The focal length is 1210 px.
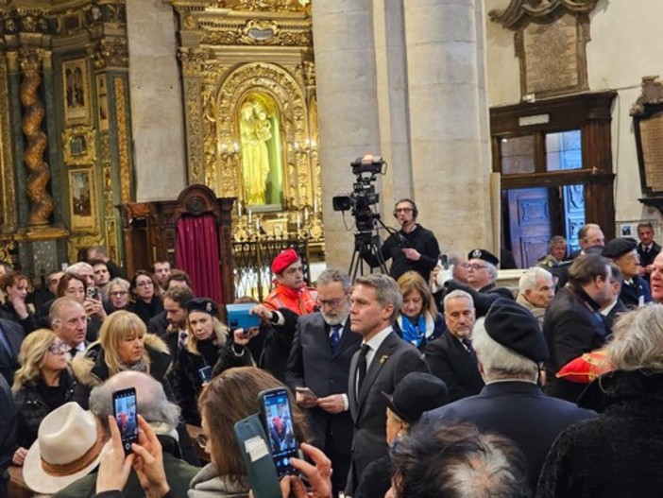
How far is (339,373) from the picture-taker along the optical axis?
6641 mm

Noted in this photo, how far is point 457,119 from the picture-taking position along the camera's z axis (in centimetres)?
1252

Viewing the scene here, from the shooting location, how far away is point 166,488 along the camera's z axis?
365cm

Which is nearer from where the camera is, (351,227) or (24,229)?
(351,227)

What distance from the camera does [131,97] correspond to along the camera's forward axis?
17.7 m

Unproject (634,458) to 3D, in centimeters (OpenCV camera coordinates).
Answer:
(80, 55, 317)

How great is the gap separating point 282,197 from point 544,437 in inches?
698

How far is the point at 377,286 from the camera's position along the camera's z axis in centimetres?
570

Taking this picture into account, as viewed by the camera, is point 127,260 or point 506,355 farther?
point 127,260

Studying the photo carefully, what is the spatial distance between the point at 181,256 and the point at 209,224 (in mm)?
617

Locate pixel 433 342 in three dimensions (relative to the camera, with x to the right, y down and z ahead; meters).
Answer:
(0.54, 0.49, 6.30)

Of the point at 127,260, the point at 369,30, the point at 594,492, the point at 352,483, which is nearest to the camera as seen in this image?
the point at 594,492

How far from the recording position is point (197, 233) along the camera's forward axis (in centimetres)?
1515

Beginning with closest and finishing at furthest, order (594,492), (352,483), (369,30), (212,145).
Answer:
1. (594,492)
2. (352,483)
3. (369,30)
4. (212,145)

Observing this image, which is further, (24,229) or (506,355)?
(24,229)

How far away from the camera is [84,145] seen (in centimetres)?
1834

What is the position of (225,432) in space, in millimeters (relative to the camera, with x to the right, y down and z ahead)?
(-306, 527, 3473)

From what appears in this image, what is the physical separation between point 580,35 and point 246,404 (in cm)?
1753

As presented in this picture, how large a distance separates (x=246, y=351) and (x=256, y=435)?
4324 millimetres

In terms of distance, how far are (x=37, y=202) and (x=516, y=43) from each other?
863cm

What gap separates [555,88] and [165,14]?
6.74 meters

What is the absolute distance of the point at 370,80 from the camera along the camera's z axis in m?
12.3

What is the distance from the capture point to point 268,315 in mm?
7125
